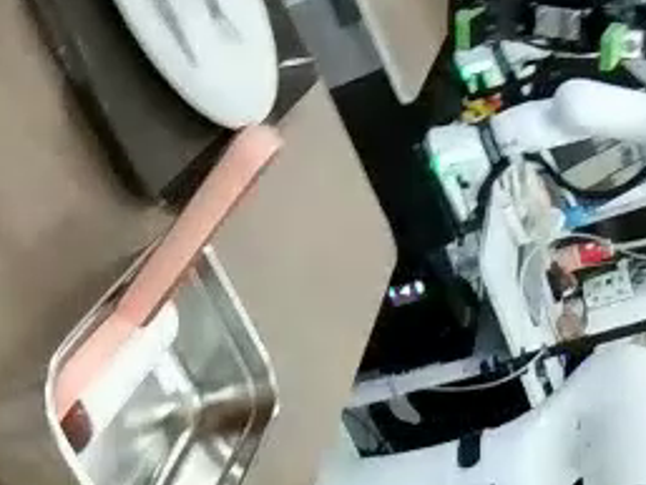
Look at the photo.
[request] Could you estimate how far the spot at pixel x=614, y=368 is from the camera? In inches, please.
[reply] 36.0 inches
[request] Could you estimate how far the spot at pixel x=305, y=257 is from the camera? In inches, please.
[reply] 29.9 inches
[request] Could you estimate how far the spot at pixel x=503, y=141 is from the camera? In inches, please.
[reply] 75.9 inches
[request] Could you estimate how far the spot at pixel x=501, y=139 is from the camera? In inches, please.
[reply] 76.0 inches
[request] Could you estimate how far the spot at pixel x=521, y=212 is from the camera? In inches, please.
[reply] 94.3 inches
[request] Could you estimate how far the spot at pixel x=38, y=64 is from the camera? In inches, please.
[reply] 19.6 inches
